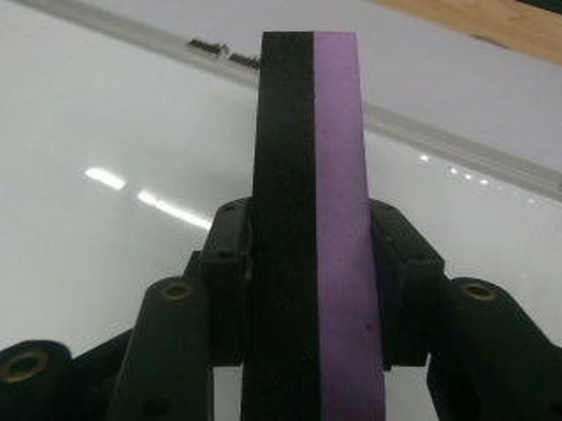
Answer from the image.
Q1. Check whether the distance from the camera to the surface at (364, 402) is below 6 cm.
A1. No

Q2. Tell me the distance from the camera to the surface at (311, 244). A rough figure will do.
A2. 9 cm

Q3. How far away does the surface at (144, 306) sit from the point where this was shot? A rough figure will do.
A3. 7 cm

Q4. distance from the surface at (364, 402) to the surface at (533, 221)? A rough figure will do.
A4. 16 cm

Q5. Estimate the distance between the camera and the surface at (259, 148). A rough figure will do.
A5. 10 cm

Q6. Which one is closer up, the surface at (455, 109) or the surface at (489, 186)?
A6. The surface at (489, 186)

